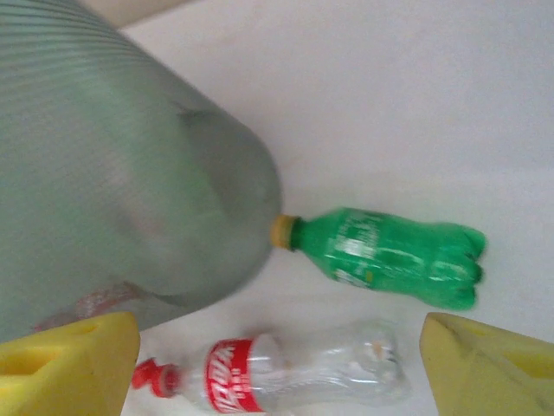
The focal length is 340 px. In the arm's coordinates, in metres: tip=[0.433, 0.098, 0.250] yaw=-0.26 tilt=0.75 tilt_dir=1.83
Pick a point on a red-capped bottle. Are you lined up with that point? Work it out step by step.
Red-capped bottle: at (286, 373)
Spot straight below the gripper: (378, 291)
Error right in the image: about -0.079 m
Error up in the image: about -0.071 m
Image right, in the arm's axes = (cos(yaw), sin(yaw)) = (cos(-0.26), sin(-0.26)) = (0.966, -0.257)
Image up, in the arm's axes = (-sin(yaw), cos(yaw)) = (0.257, 0.966)
Move = error right * image right + error up * image up = -0.079 * (0.966, -0.257) + (-0.071) * (0.257, 0.966) = (-0.095, -0.048) m
Goal = tip + move = (0.433, 0.098) + (-0.095, -0.048) = (0.338, 0.050) m
Length of the move = sqrt((-0.095)^2 + (-0.048)^2) = 0.106 m
Lined up (within 0.02 m)? 0.106 >= 0.02, so no
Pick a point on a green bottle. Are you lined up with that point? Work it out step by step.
Green bottle: at (394, 256)
Spot straight below the gripper: (378, 291)
Error right in the image: about 0.014 m
Error up in the image: about 0.025 m
Image right, in the arm's axes = (cos(yaw), sin(yaw)) = (cos(-0.26), sin(-0.26)) = (0.966, -0.257)
Image up, in the arm's axes = (-sin(yaw), cos(yaw)) = (0.257, 0.966)
Move = error right * image right + error up * image up = 0.014 * (0.966, -0.257) + 0.025 * (0.257, 0.966) = (0.020, 0.021) m
Goal = tip + move = (0.433, 0.098) + (0.020, 0.021) = (0.453, 0.119) m
Length of the move = sqrt(0.020^2 + 0.021^2) = 0.029 m
Lined up (within 0.02 m)? 0.029 >= 0.02, so no
